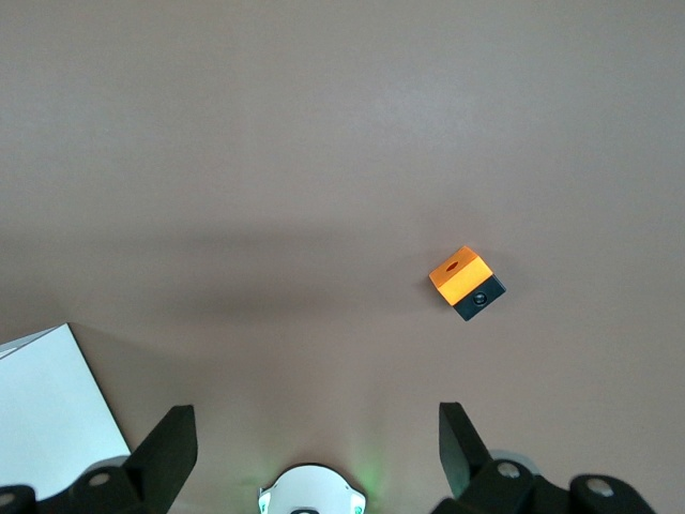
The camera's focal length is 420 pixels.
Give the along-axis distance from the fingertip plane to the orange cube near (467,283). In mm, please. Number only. 396
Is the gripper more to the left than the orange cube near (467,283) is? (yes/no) yes
